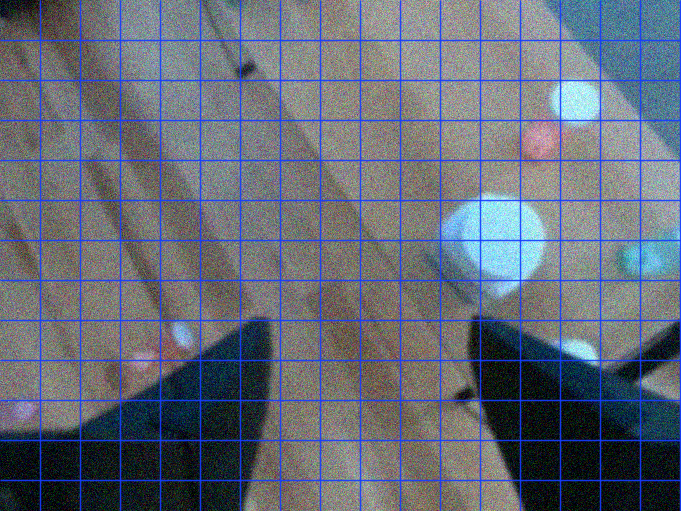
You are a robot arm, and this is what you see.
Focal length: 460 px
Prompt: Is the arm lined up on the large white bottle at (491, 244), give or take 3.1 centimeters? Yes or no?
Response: no

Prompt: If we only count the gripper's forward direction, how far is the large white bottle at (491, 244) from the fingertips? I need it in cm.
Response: 10.5 centimeters

